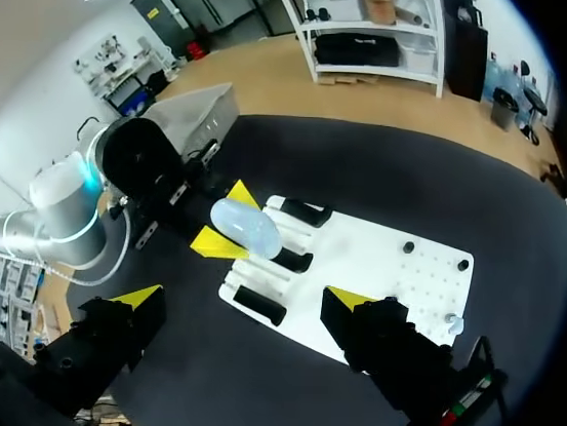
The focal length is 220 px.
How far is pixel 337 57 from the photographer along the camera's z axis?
1462 mm

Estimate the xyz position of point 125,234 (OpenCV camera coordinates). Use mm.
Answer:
(-340, 48, 380)

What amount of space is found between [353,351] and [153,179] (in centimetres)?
20.6

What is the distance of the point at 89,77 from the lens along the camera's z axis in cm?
201.6

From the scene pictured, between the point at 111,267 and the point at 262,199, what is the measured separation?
1.194 feet

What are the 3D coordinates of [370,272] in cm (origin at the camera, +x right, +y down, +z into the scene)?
(9.9, 6.5, 22.3)

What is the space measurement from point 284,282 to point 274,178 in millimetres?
162

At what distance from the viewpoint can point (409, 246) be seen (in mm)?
213

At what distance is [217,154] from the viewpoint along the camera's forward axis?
1.328ft

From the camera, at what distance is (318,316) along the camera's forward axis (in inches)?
8.51

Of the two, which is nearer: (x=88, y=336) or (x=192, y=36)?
(x=88, y=336)

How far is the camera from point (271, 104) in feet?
5.677

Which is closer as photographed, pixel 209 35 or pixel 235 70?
pixel 235 70

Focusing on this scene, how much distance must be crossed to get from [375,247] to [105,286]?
50.7 cm

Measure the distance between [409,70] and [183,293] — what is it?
1.982 m

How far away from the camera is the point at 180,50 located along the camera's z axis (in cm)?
324.5

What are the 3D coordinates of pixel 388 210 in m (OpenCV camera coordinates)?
(0.134, -0.003, 0.255)

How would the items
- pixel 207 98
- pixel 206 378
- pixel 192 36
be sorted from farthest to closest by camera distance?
pixel 192 36 > pixel 207 98 > pixel 206 378

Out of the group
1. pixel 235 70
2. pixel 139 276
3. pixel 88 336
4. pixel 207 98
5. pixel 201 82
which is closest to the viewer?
pixel 88 336

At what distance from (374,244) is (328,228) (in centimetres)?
6.1

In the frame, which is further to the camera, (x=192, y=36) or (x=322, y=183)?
(x=192, y=36)

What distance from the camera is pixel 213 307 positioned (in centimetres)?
25.5

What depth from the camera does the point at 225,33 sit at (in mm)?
2904
